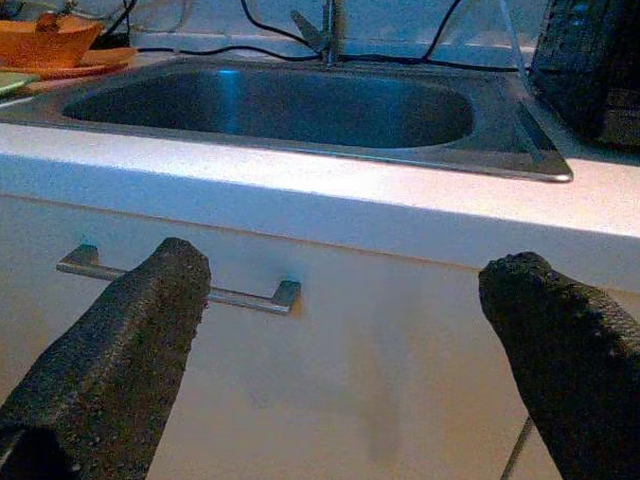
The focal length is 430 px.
<question>Depth comparison between point 223,74 and point 560,400: which is farther?</question>
<answer>Point 223,74.</answer>
<question>the camera and point 441,157 more than 10 cm apart?</question>
<answer>Yep.</answer>
<question>Which of point 592,291 and point 618,24 is the camera farther from?</question>
<answer>Point 618,24.</answer>
<question>What's the range from the camera to point 137,397?</question>
<answer>6.6 cm.</answer>
